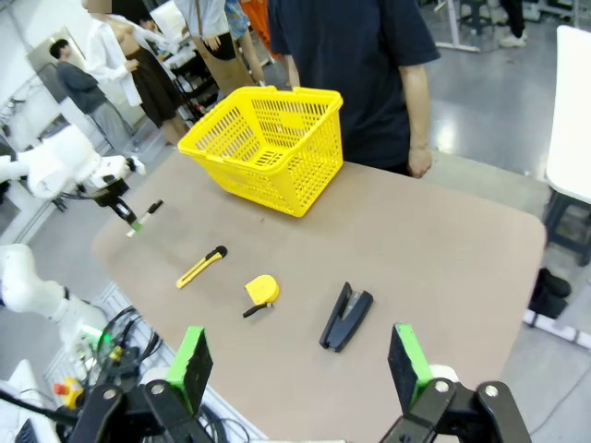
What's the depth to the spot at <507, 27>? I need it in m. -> 2.783m.
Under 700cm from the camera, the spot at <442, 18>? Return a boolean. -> True
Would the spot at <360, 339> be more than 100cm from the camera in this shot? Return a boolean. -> False
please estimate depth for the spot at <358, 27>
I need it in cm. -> 68.3cm.
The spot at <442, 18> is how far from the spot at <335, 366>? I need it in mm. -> 4353mm.
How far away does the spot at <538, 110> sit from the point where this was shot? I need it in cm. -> 193.4cm.
